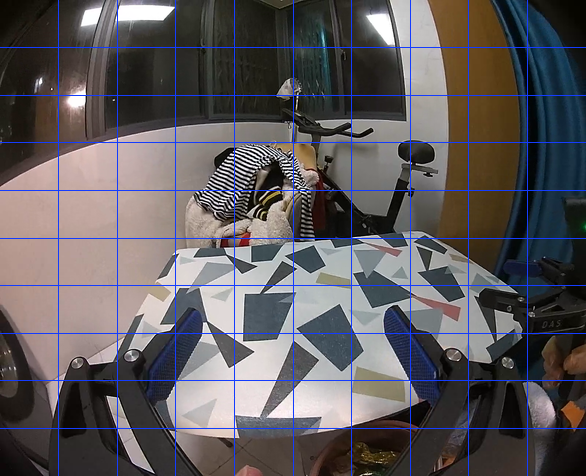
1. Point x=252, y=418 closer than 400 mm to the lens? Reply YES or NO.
YES
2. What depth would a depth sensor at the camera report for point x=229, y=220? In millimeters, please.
1039
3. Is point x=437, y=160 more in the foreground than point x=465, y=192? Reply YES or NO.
NO
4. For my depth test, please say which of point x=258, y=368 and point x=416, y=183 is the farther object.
point x=416, y=183
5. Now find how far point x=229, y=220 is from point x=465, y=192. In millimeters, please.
1022
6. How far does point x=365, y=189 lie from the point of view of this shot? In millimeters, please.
1477
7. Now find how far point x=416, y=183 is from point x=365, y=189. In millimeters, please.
370
